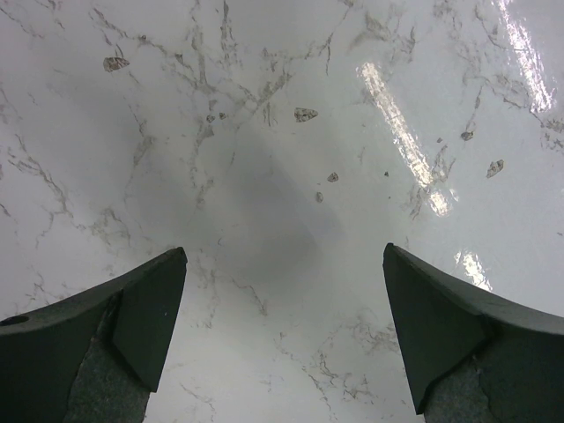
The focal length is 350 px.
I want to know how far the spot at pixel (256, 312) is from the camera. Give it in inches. 7.5 in or so.
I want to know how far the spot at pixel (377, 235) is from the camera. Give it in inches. 7.3 in or so.
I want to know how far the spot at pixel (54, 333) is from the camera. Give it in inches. 2.6 in or so.
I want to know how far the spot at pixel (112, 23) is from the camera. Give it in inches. 5.6 in or so.
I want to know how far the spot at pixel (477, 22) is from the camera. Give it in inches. 6.1 in or so.
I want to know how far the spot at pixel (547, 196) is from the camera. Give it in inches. 7.3 in or so.
